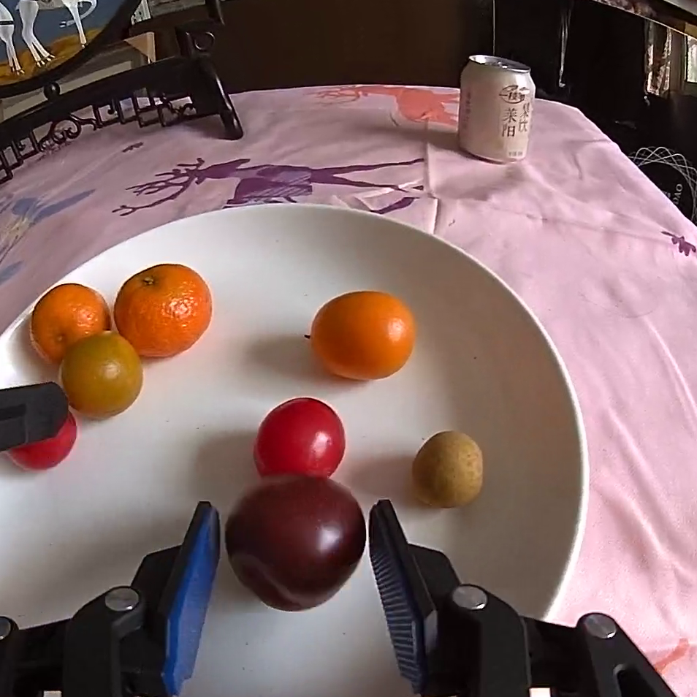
**Cropping slivers off the image's upper edge, which object is lost sooner, the smooth orange citrus or the red plum?**
the smooth orange citrus

**Which way, left or right in the image, would the red plum be shoved if the small tan longan-like fruit located at (448, 470) were pushed straight into it?**
left

**For a person facing the camera, which one is on their left, the red plum or the small tan longan-like fruit located at (448, 470)?**
the small tan longan-like fruit

**Right or left: which direction should I push the white plate located at (524, 377) to close its gap with the photo's centre line?**
left

